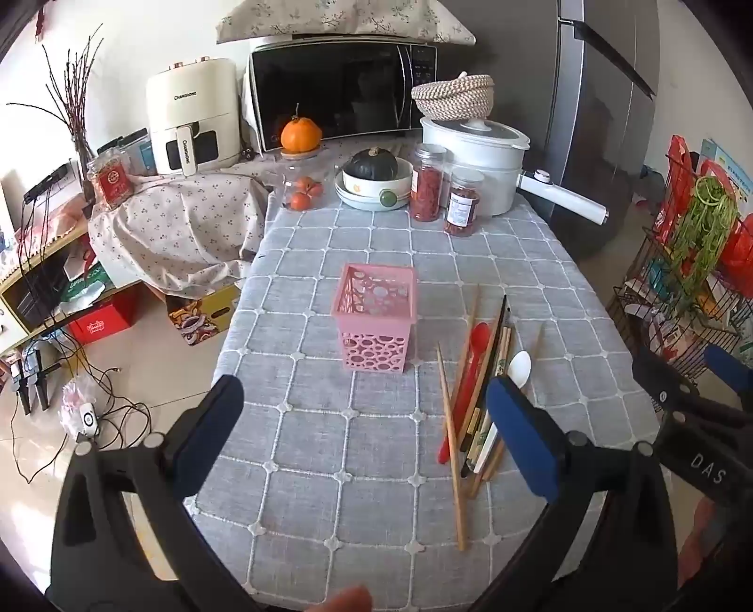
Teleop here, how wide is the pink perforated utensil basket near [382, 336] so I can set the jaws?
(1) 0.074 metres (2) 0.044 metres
1
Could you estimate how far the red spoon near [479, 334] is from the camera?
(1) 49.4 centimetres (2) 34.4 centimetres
2
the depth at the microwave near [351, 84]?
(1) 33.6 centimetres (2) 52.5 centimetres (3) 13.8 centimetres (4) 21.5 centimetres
2
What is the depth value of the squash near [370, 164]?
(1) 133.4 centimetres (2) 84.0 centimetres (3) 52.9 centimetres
3
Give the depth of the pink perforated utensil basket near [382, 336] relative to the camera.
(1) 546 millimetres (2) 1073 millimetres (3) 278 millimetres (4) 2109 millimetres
3
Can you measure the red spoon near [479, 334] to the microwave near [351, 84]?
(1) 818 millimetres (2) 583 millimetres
2
